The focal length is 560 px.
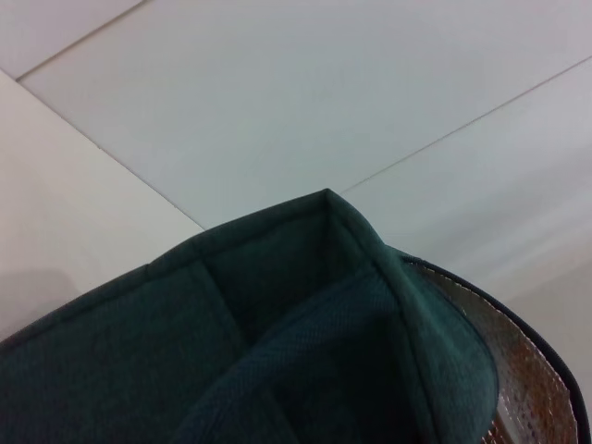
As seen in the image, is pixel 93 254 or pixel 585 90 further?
pixel 585 90

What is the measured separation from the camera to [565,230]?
119.4 centimetres

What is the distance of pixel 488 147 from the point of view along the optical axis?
2.442 ft

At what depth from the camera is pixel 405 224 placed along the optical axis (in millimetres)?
861

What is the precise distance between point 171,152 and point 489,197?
558 millimetres

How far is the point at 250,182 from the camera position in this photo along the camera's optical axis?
611 mm

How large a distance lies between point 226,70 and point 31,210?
7.82 inches

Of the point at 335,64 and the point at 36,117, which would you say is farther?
the point at 335,64

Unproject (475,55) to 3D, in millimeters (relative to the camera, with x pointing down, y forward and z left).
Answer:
(-168, 565, -184)

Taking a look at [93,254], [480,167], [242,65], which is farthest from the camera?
[480,167]

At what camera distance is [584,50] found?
2.061 ft

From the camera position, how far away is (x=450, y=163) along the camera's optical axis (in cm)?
74.1

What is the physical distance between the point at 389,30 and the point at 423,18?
0.031 metres

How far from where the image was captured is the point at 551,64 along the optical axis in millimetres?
629

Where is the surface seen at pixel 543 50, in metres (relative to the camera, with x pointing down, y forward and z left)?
(-0.184, 0.601, -0.267)

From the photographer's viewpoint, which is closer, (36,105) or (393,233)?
(36,105)

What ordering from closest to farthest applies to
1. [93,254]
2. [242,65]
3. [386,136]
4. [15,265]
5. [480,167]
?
1. [15,265]
2. [93,254]
3. [242,65]
4. [386,136]
5. [480,167]

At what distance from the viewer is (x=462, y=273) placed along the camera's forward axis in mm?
1182

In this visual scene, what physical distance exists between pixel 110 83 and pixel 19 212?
0.481ft

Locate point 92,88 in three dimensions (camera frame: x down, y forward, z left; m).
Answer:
(-0.102, 0.428, 0.149)

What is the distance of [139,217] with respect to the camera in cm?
49.5

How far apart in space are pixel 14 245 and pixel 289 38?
10.47 inches

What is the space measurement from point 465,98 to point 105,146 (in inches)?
15.12
